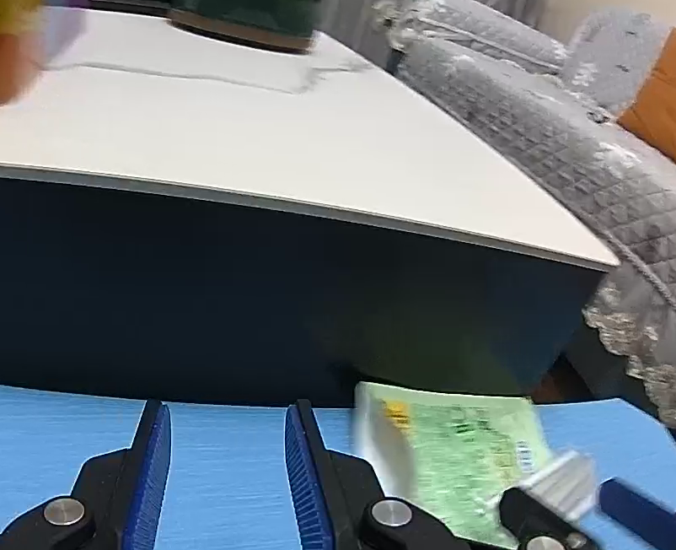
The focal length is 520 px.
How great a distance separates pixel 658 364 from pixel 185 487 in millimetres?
757

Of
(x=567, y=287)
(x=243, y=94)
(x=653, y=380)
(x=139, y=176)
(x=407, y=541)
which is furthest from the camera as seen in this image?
(x=653, y=380)

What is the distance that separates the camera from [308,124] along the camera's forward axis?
255 mm

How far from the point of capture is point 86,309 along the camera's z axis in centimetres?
17.1

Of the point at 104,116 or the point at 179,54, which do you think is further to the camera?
the point at 179,54

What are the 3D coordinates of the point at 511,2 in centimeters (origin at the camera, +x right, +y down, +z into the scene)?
(80.0, -114.8, 194.1)

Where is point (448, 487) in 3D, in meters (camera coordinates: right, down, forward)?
(0.053, 0.093, 0.215)

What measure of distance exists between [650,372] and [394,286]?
0.695 metres

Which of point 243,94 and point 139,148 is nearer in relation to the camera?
point 139,148

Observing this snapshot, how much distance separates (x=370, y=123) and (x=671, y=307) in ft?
2.113

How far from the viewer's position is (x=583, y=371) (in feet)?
2.780

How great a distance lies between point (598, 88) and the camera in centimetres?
155.8

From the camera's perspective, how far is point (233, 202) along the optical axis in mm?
166

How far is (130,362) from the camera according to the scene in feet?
0.622

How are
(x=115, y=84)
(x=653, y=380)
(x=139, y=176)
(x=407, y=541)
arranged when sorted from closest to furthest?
(x=407, y=541) < (x=139, y=176) < (x=115, y=84) < (x=653, y=380)

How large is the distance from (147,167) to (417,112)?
26.5 centimetres

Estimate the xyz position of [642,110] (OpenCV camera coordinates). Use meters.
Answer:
(0.906, -0.463, 1.264)

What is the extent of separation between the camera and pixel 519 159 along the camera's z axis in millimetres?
1035

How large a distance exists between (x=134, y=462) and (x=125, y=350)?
0.113 m

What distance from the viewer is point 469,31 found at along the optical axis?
1529 millimetres

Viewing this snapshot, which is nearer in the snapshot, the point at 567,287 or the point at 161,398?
the point at 161,398

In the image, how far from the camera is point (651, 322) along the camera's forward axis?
0.713m

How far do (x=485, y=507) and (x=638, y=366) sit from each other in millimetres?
660
